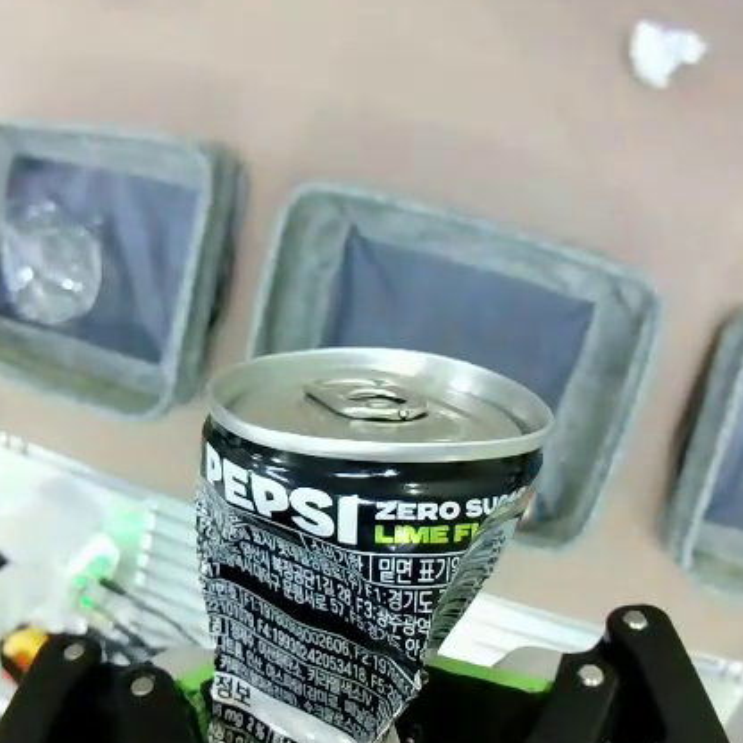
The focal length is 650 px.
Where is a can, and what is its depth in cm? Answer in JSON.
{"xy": [370, 470], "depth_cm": 7.9}
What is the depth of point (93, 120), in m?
0.533
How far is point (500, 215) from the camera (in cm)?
49.1
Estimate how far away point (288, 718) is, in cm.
9.3
